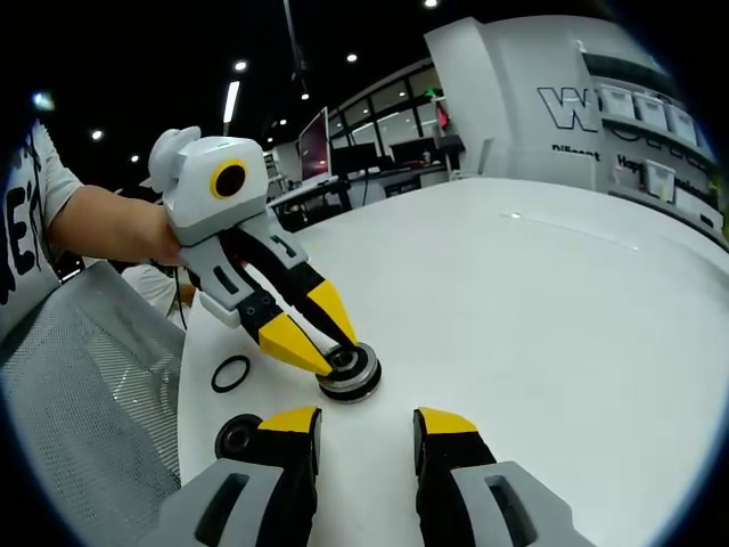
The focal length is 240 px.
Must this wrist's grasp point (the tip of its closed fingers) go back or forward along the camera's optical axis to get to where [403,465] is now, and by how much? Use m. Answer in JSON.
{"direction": "back", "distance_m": 0.028}

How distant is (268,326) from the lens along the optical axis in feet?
0.422

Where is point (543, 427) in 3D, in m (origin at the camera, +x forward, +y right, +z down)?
(0.089, 0.096, 0.076)

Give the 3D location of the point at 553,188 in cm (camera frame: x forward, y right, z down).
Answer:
(61.3, 65.8, -35.6)

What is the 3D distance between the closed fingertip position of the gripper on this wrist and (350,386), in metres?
0.017

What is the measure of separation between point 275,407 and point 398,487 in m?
0.101

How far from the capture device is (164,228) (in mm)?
131

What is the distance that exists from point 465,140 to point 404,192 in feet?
2.830

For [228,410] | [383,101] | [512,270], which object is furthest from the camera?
[383,101]

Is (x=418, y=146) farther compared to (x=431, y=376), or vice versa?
(x=418, y=146)

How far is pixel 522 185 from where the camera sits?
70.7 cm

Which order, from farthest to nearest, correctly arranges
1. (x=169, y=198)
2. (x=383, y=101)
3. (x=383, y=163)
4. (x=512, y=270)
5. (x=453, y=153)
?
1. (x=383, y=101)
2. (x=383, y=163)
3. (x=453, y=153)
4. (x=512, y=270)
5. (x=169, y=198)

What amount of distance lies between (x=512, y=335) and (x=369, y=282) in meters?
0.169

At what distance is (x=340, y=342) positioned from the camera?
0.158 metres

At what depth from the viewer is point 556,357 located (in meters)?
0.125

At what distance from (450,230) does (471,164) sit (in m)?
2.177

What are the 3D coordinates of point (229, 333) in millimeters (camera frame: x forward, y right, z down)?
(249, -164, 53)

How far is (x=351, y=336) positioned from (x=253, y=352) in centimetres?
11.7

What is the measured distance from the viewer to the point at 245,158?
4.97 inches

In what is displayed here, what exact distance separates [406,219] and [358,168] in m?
2.272

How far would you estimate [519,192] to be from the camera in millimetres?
594

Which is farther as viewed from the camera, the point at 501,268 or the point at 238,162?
the point at 501,268

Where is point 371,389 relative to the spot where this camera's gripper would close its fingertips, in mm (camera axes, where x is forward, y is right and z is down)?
(14, -1, 0)

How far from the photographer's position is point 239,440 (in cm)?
10.4

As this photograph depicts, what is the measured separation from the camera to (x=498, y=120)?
5.140 ft

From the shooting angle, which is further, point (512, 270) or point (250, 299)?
point (512, 270)

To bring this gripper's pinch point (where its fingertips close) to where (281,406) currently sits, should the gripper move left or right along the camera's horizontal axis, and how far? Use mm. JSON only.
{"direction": "left", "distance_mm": 64}
